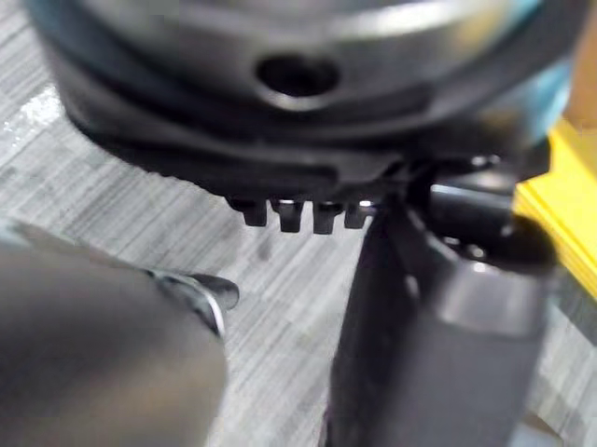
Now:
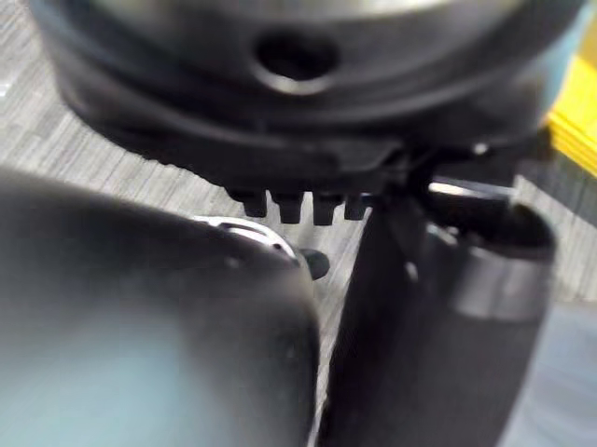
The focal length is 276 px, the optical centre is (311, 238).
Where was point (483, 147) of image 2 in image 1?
on the gripper
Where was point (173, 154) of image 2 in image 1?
on the gripper
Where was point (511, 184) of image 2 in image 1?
on the gripper
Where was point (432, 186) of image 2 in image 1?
moved
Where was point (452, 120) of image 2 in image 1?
on the gripper
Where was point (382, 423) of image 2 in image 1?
on the gripper
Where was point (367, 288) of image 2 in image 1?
on the gripper
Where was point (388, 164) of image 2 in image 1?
on the gripper
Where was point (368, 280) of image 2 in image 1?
on the gripper
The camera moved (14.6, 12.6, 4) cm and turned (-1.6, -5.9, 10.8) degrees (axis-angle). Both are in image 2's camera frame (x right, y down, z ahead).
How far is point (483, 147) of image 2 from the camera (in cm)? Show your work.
Match in image 1: it moves with the camera, so can't triangulate
Depth by eye ≈ 5.3 cm
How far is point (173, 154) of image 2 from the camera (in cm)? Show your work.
Match in image 1: it moves with the camera, so can't triangulate
Depth by eye ≈ 5.7 cm
